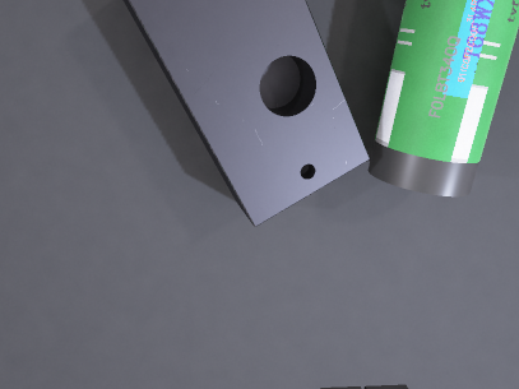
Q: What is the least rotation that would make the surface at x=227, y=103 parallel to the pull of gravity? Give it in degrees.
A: 90°
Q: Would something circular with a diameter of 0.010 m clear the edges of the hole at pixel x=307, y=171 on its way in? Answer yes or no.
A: no
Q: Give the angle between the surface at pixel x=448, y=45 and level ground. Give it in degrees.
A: 39°
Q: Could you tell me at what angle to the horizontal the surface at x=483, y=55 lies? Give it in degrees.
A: 3°
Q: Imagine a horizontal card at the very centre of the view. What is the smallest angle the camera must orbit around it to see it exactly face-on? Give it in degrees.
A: 25°
